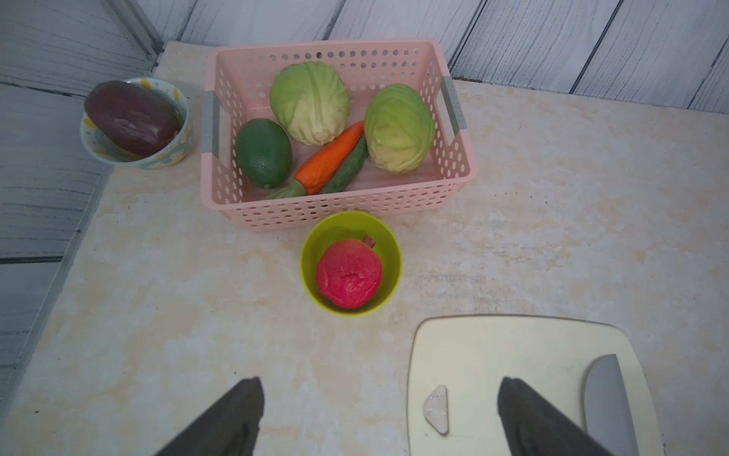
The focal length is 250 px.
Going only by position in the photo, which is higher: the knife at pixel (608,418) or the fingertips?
the fingertips
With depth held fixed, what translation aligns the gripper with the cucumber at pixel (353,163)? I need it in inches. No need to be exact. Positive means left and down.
1, -1
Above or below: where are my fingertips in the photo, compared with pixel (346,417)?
above
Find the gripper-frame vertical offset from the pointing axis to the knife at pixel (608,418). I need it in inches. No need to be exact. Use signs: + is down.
8
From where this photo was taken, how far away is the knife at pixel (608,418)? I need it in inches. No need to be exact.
11
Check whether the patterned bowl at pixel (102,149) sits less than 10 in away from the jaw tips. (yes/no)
no
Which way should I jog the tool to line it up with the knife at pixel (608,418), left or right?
right
